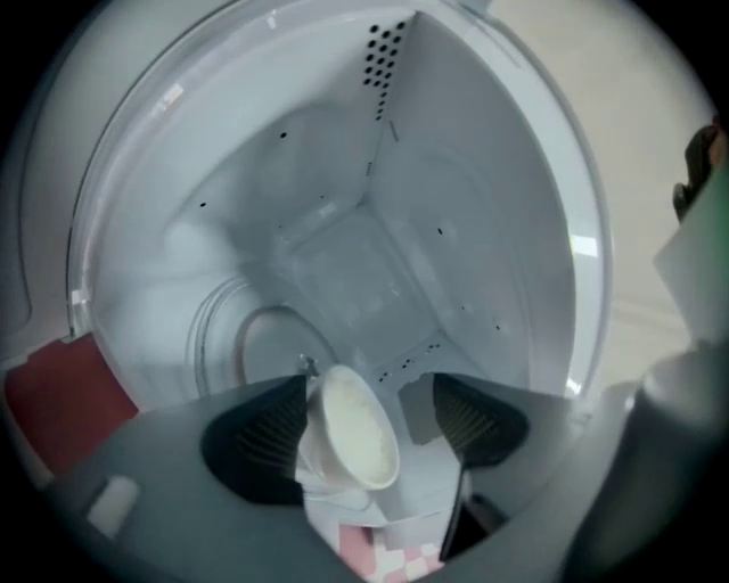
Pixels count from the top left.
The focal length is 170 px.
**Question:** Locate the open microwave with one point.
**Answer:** [343, 249]

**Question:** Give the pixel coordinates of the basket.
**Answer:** I can't tell, because I don't see any basket.

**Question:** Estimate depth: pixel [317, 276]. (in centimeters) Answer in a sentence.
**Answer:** It's roughly 27.4 cm from the lens.

